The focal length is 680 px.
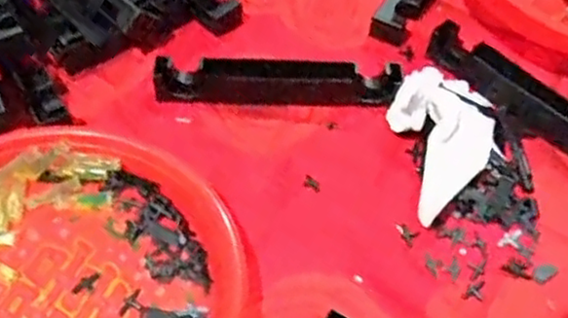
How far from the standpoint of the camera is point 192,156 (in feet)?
1.665

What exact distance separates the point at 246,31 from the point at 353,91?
0.393ft

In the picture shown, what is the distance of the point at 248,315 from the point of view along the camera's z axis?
443 millimetres

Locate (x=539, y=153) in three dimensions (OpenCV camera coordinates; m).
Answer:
(0.198, -0.005, 0.528)

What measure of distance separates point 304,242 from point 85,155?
170mm

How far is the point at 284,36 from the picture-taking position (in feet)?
1.980

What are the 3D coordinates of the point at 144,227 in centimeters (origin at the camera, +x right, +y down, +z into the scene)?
(-9.8, 4.8, 47.6)

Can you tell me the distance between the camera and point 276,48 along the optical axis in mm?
598

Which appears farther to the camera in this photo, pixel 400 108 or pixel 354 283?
pixel 400 108

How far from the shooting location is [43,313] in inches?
17.06

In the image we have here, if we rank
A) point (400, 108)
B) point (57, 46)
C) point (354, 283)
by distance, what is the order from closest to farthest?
point (354, 283), point (400, 108), point (57, 46)

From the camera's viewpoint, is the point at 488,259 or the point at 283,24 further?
the point at 283,24

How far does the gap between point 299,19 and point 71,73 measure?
0.204 m

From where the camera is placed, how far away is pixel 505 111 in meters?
0.550

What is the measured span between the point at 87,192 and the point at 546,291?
32.9 cm

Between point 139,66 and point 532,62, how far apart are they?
33.4cm

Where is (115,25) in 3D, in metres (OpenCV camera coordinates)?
(-0.143, -0.113, 0.575)

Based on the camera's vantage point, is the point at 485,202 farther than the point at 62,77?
No

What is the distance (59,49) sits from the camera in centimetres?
56.4

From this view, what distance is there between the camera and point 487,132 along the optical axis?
523 mm

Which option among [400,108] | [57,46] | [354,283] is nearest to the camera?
[354,283]

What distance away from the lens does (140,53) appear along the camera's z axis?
1.905ft

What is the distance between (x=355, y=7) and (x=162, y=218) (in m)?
0.279
